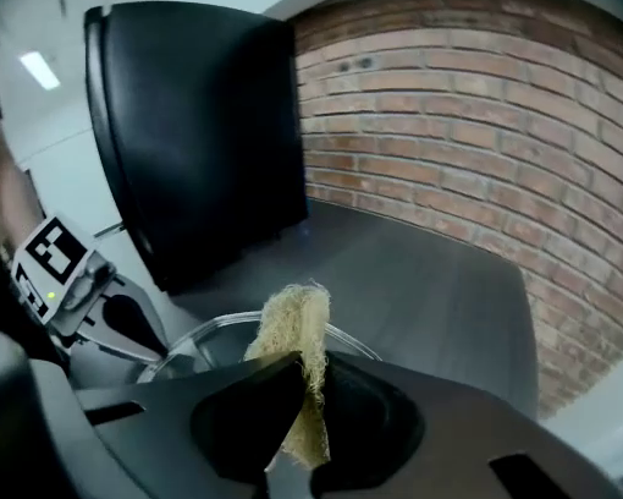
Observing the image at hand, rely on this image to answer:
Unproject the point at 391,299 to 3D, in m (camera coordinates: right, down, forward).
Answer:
(0.127, 0.078, 0.271)

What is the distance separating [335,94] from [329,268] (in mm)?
537

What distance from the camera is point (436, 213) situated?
442mm

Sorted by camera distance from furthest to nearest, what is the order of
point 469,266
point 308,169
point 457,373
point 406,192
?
point 308,169 → point 406,192 → point 469,266 → point 457,373

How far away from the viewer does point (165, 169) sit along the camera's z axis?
224 mm

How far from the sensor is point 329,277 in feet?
1.06

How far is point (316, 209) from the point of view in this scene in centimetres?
61.2

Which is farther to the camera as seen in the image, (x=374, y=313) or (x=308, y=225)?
(x=308, y=225)

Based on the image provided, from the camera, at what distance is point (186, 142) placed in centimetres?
23.1

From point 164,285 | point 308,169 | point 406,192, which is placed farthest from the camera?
point 308,169

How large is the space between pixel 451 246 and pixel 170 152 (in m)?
0.61

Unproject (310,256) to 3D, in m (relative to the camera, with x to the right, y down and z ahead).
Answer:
(-0.001, 0.014, 0.381)

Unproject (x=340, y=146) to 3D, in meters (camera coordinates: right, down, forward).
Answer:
(0.092, -0.336, 0.553)

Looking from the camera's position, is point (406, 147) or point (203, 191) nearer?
point (203, 191)

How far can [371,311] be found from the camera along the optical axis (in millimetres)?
254

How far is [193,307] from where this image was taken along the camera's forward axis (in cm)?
26.4

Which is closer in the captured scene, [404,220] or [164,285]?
[164,285]

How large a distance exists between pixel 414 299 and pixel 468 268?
0.18m

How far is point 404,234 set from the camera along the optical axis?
45.5 centimetres

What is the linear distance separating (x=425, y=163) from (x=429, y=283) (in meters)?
0.32

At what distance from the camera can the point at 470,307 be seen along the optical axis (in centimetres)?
23.9

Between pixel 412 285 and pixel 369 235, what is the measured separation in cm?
18.9

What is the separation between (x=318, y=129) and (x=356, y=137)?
0.15 meters
